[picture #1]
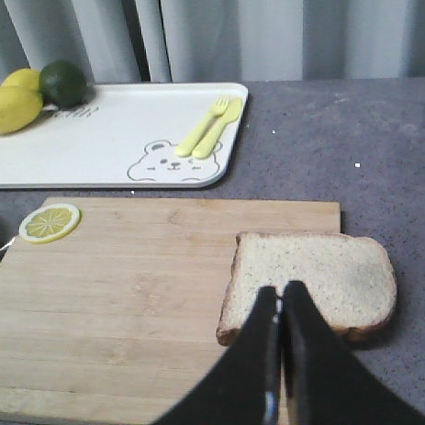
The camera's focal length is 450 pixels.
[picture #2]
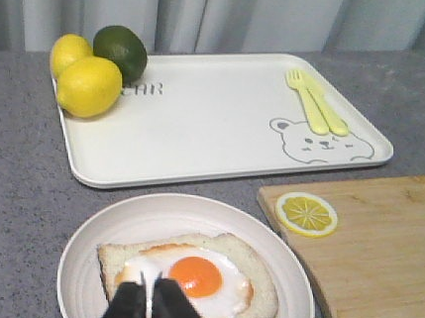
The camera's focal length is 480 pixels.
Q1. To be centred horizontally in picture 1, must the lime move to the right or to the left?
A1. right

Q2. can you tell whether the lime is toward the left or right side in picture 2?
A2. left

